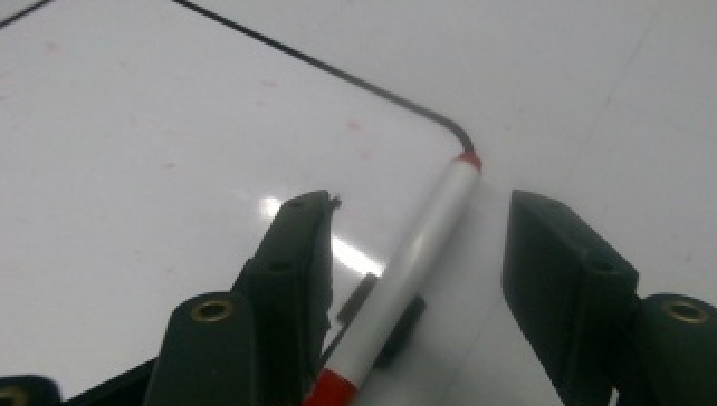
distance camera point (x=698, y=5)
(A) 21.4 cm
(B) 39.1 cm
(A) 21.4 cm

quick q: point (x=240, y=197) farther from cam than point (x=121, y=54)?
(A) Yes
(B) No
(B) No

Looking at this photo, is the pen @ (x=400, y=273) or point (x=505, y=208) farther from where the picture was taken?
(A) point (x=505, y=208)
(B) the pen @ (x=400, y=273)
(A) point (x=505, y=208)

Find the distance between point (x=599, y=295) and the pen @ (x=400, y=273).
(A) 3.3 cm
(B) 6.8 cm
(B) 6.8 cm

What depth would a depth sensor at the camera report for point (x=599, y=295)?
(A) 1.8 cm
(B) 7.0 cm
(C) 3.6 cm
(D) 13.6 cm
(B) 7.0 cm

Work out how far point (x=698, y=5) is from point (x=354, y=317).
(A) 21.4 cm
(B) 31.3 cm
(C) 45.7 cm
(A) 21.4 cm

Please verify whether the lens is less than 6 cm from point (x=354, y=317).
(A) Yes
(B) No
(B) No

